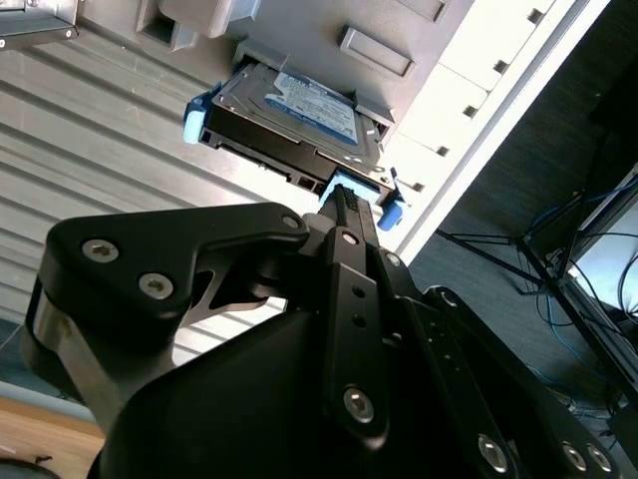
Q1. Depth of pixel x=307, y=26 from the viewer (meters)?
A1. roughly 0.29 meters

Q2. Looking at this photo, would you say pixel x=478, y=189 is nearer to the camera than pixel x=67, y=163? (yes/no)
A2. no

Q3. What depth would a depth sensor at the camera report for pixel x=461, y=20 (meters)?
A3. roughly 0.29 meters

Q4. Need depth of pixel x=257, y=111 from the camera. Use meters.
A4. roughly 0.20 meters

